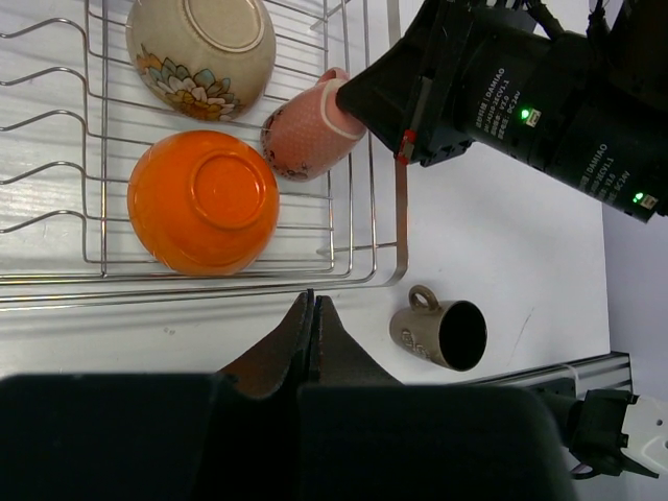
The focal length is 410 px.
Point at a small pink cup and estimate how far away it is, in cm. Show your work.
Pixel: (309, 135)
Edges: (292, 99), (339, 160)
Apparent size = sqrt((339 - 292)**2 + (160 - 99)**2) = 77 px
Real size ~ 6.0 cm
Depth = focal length * real size / apparent size = 410 * 6.0 / 77 = 31.9 cm
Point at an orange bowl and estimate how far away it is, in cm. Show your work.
Pixel: (203, 192)
Edges: (127, 203), (278, 203)
Apparent size = 278 - 127 = 151 px
Real size ~ 10.8 cm
Depth = focal length * real size / apparent size = 410 * 10.8 / 151 = 29.3 cm
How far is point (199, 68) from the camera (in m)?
0.282
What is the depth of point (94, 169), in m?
0.314
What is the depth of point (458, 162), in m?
0.526
